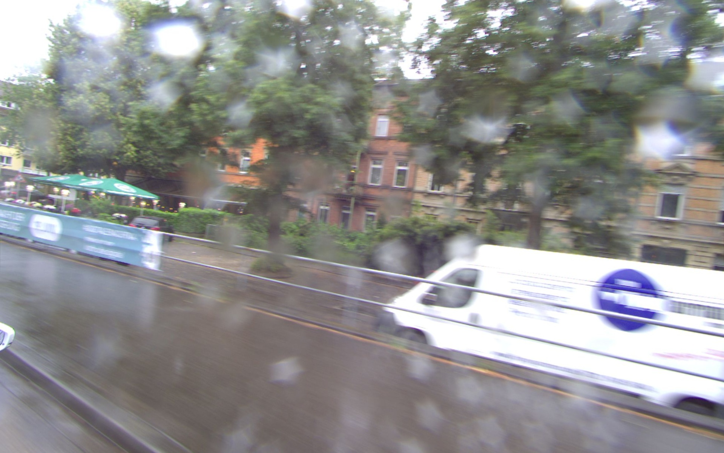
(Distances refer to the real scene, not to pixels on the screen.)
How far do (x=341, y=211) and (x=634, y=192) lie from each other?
20200 millimetres

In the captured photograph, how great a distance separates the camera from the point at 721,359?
16.2ft

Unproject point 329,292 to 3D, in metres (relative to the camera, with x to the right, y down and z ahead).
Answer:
(-1.35, 2.11, 14.71)

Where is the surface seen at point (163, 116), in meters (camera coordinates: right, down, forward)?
(-6.69, -3.86, 12.41)

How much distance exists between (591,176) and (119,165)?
34.0 metres

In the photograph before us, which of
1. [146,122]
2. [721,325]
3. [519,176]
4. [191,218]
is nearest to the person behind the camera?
[721,325]

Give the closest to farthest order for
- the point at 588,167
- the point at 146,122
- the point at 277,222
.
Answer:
the point at 588,167 → the point at 146,122 → the point at 277,222

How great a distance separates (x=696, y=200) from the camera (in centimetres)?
2047

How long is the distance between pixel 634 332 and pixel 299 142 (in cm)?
937

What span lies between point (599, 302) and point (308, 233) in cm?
2021

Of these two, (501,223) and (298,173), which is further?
(501,223)

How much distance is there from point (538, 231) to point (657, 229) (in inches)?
562

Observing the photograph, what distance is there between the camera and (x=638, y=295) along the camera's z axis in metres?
5.44

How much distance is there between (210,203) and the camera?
118 feet

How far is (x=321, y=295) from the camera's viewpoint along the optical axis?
45.8ft

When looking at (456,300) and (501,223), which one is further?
(501,223)

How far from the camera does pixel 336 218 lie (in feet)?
98.4

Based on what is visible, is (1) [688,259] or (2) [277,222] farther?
(1) [688,259]

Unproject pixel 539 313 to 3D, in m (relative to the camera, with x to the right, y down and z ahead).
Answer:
(2.79, 1.17, 5.90)

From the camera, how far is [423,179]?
1064 inches

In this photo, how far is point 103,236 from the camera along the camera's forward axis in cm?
766

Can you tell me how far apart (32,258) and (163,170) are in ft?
89.0

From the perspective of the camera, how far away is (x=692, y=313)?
5140 mm
